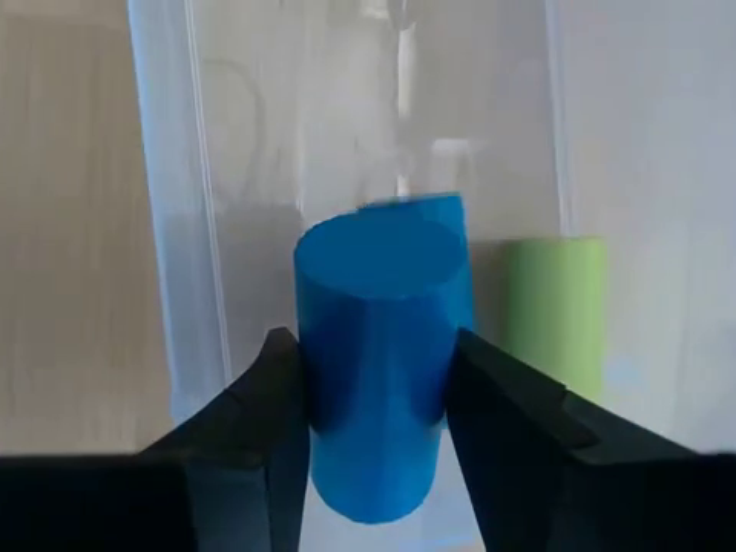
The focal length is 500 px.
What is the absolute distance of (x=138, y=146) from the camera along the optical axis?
5.61 inches

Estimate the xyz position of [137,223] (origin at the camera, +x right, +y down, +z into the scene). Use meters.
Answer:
(-0.069, -0.016, 0.143)

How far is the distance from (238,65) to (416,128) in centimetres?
5.9

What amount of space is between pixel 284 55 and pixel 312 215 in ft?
0.162

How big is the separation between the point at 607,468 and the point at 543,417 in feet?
0.052

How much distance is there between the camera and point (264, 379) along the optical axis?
0.080 metres

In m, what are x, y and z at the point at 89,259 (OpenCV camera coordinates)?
(-0.082, -0.005, 0.141)

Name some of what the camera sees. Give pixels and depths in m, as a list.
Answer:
- blue cylinder [381, 361]: 0.081 m
- green cylinder [555, 307]: 0.147 m

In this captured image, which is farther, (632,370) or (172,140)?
(632,370)

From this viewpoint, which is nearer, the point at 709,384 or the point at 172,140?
the point at 172,140

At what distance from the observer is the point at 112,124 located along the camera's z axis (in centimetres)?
14.1

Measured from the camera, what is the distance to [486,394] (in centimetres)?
8.1

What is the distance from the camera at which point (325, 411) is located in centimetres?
8.9

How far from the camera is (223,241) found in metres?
0.150

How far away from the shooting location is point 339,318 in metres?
0.078

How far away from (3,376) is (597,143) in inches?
8.03

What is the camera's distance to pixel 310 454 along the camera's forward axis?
0.105m

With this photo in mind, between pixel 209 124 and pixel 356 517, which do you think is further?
pixel 209 124
